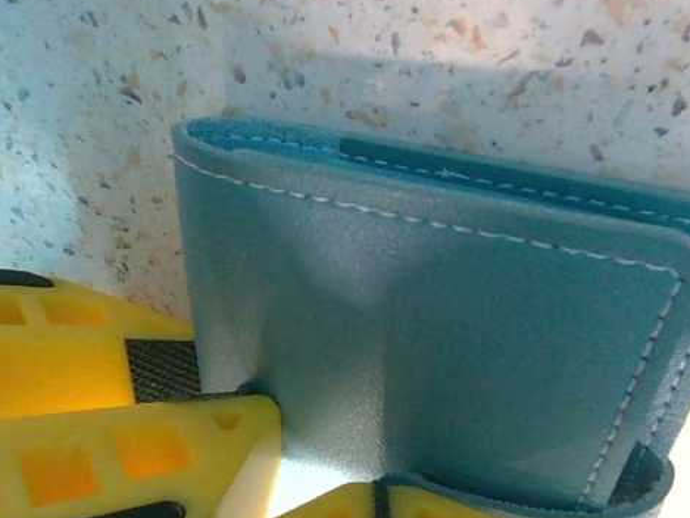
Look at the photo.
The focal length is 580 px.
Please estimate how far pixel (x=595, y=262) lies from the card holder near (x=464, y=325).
1.8 centimetres
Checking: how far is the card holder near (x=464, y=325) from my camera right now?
7.4 centimetres
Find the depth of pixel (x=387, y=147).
8.3 centimetres
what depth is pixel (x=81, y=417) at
7.4 centimetres
